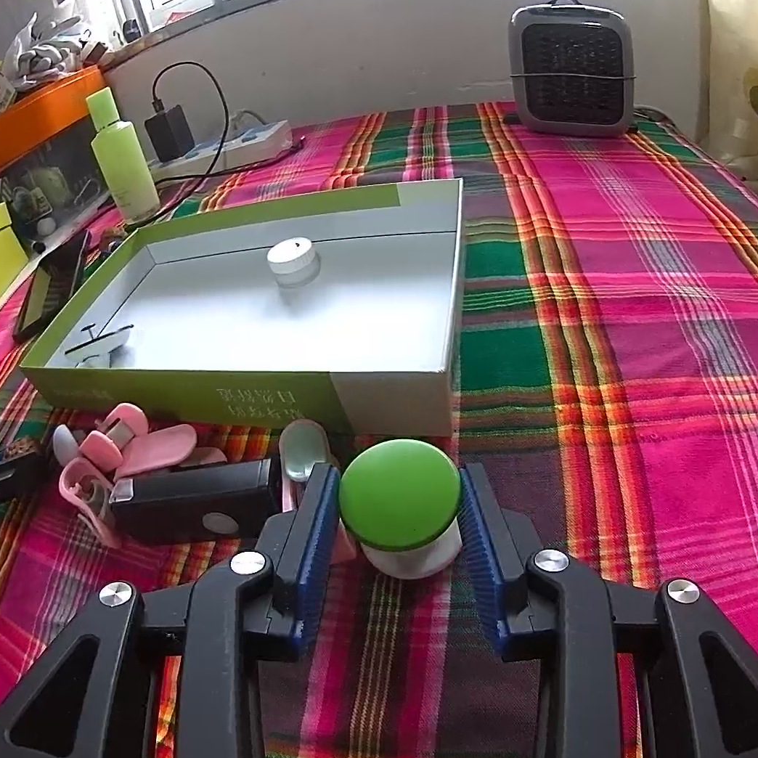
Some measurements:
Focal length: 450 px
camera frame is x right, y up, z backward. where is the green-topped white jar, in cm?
(0.2, -3.7, -11.0)
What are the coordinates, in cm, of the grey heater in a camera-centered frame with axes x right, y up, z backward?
(16.4, 26.5, -31.5)
